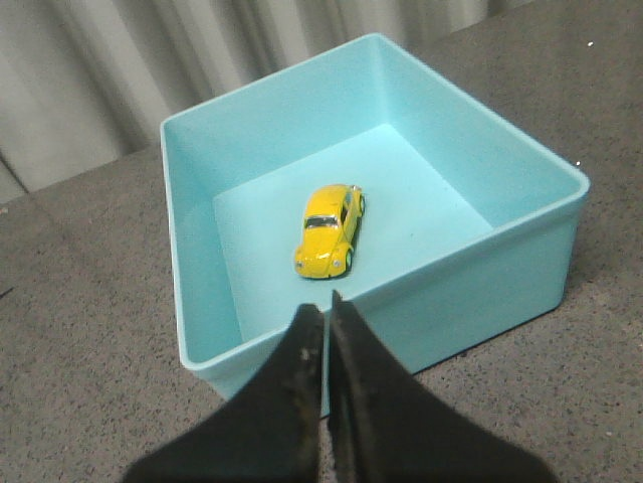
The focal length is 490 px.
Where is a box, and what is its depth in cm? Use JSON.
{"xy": [463, 251], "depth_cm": 25.9}
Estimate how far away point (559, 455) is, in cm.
27.2
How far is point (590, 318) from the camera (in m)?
0.326
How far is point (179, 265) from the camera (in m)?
0.313
